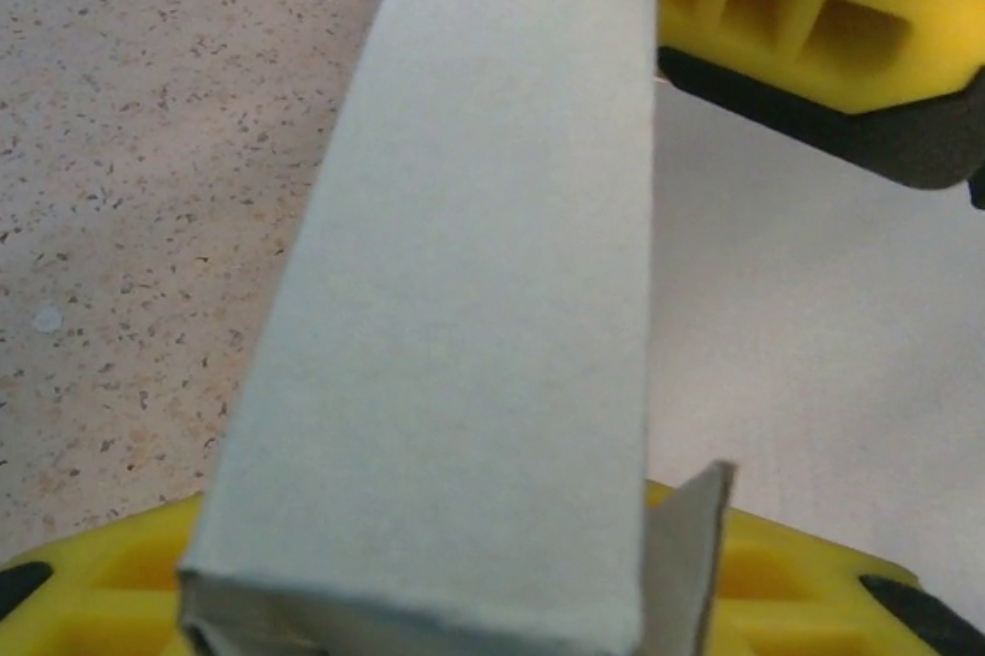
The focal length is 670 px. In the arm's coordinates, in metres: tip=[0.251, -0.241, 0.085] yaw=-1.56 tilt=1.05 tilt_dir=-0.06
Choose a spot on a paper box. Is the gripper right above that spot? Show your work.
Paper box: at (425, 507)
Spot straight below the gripper: (450, 504)
Error right in the image ≈ -0.007 m
Error up in the image ≈ -0.013 m
Image right, in the arm's axes = (cos(yaw), sin(yaw)) = (cos(-1.56), sin(-1.56)) = (0.011, -1.000)
Image up, in the arm's axes = (-sin(yaw), cos(yaw)) = (1.000, 0.011)
Move = error right × image right + error up × image up = -0.007 × (0.011, -1.000) + (-0.013) × (1.000, 0.011) = (-0.013, 0.007) m
Goal = tip + move = (0.251, -0.241) + (-0.013, 0.007) = (0.238, -0.234) m
Distance to move = √((-0.013)² + 0.007²) = 0.015 m
Lined up (within 0.02 m)? 0.015 < 0.02, so yes
